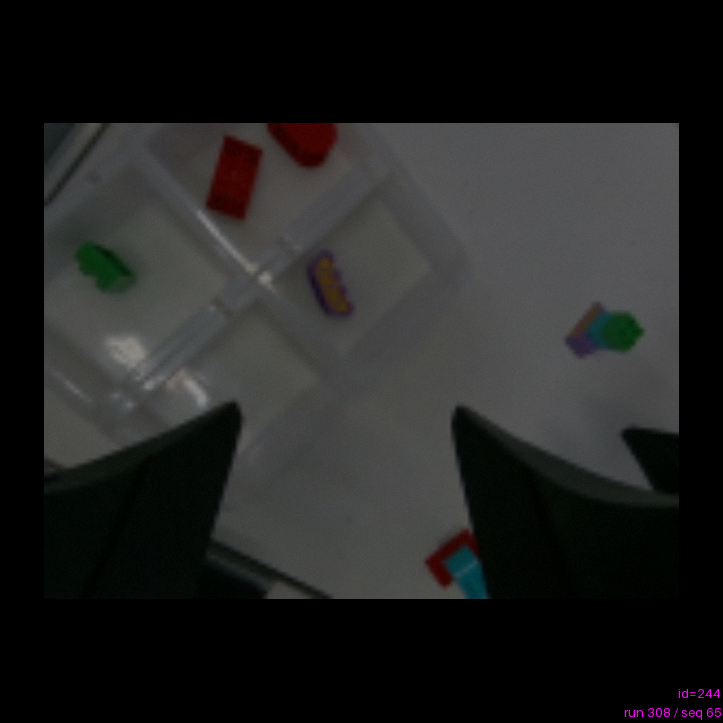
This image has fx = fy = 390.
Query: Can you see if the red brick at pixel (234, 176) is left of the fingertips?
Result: Yes
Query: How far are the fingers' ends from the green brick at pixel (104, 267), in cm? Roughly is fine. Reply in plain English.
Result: The green brick at pixel (104, 267) is located 25 cm from the end effector's fingertips.
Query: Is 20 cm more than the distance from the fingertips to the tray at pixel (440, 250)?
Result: No
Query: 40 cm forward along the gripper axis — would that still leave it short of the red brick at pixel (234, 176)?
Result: No
